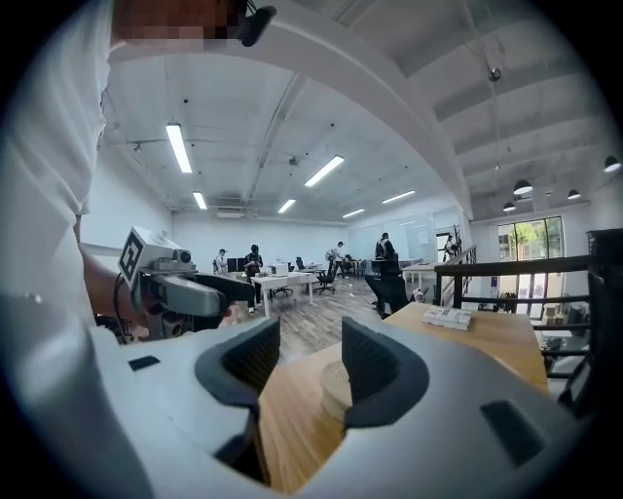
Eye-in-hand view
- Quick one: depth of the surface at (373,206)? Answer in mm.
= 5887
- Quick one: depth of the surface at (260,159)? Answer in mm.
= 2908
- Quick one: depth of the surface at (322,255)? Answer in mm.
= 6299
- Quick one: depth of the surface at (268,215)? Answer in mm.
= 5451
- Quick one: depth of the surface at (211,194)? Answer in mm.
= 4083
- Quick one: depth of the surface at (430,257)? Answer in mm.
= 4243
